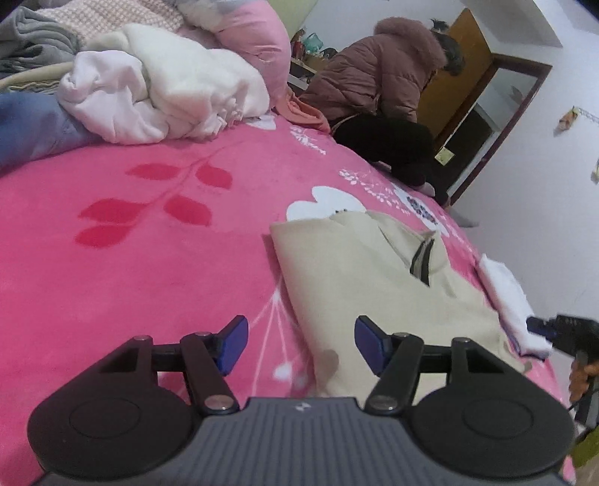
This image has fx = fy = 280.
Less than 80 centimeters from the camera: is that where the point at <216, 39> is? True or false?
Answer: true
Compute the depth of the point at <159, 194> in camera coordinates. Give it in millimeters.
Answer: 234 millimeters
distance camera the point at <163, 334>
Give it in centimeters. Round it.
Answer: 15 centimeters
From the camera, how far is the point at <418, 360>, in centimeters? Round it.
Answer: 8 centimeters
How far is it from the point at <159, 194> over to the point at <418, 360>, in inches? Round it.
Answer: 10 inches
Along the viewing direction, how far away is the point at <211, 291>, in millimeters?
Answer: 191 millimeters
